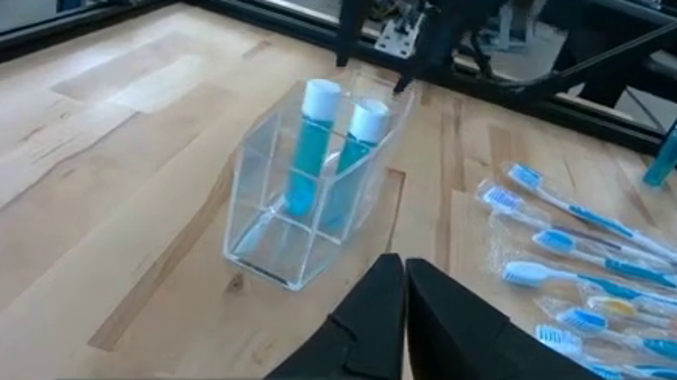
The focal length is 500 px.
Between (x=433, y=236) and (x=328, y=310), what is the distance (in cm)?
13.8

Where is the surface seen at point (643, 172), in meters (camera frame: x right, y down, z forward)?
(0.432, -0.024, 0.690)

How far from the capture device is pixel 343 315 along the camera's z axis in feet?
0.250

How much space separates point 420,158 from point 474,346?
1.614 feet

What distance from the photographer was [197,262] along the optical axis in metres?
0.325

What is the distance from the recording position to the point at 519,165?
1.837ft

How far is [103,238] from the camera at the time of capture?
12.85 inches

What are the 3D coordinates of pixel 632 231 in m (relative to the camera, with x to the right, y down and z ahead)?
(0.295, 0.042, 0.490)

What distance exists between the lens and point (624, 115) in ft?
2.653

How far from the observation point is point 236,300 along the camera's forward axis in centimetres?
30.5

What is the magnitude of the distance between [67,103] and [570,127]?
69.3 centimetres

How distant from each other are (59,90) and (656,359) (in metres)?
0.557

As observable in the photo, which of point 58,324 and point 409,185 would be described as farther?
point 409,185

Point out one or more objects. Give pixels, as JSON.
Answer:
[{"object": "toothbrushing station", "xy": [300, 222]}]

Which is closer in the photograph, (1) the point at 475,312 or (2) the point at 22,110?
(1) the point at 475,312

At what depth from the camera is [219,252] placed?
339mm

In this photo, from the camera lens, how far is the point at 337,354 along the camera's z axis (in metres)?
0.064

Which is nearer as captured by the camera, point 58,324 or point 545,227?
point 58,324
